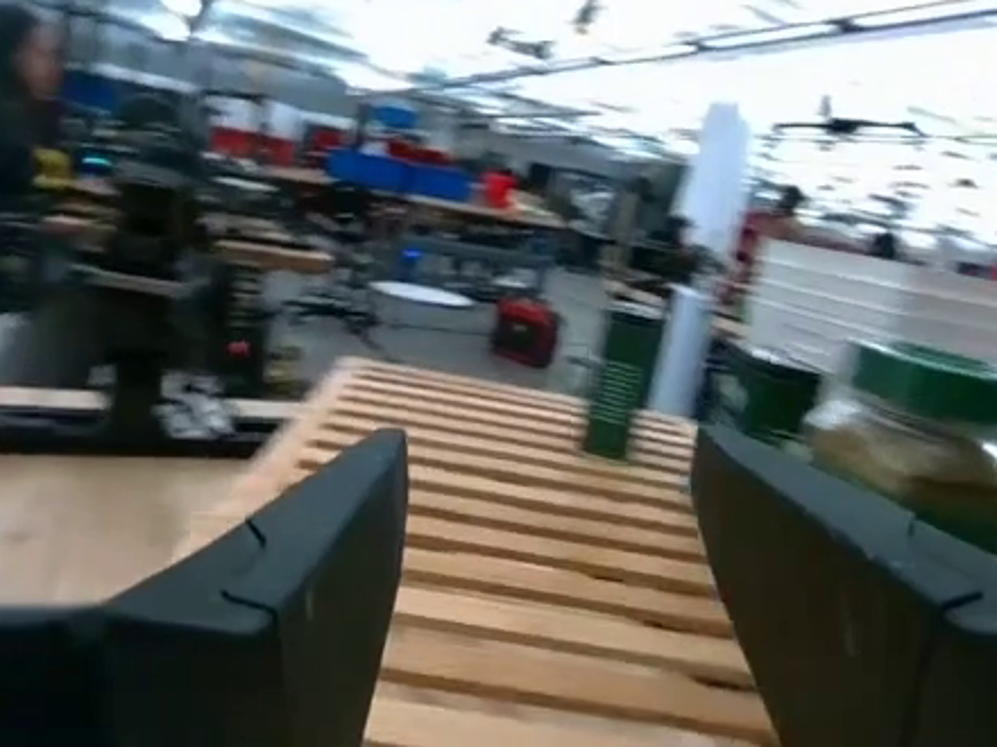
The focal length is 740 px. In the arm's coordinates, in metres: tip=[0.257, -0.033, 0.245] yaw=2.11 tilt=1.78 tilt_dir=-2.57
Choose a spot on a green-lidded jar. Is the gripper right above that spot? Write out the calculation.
Green-lidded jar: pixel (912, 431)
Going straight down, the gripper lands: below the image
Gap right in the image ≈ 0.110 m
Gap up in the image ≈ 0.088 m
Image right, in the arm's axes = (cos(yaw), sin(yaw)) = (cos(2.11), sin(2.11)) = (-0.513, 0.858)
Image up, in the arm's axes = (-sin(yaw), cos(yaw)) = (-0.858, -0.513)
Move = gap right × image right + gap up × image up = 0.110 × (-0.513, 0.858) + 0.088 × (-0.858, -0.513) = (-0.132, 0.049) m
New position = tip + move = (0.257, -0.033) + (-0.132, 0.049) = (0.125, 0.016) m
Length of the move = √((-0.132)² + 0.049²) = 0.141 m
Lined up (within 0.02 m)? 0.141 ≥ 0.02, so no
